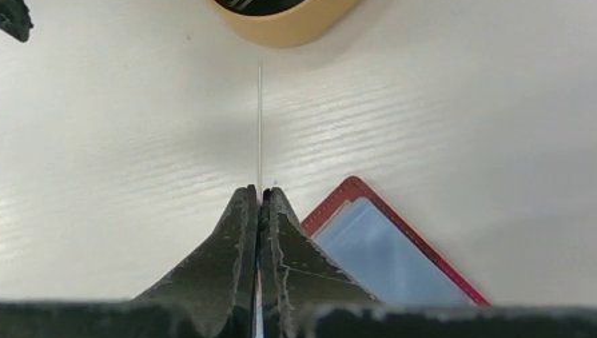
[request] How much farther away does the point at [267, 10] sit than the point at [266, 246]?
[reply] roughly 202 mm
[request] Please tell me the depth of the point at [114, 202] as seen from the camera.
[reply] roughly 319 mm
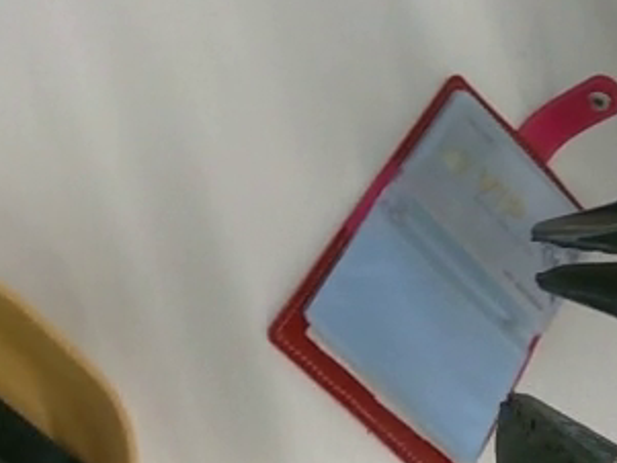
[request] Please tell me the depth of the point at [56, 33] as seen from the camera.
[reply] roughly 322 mm
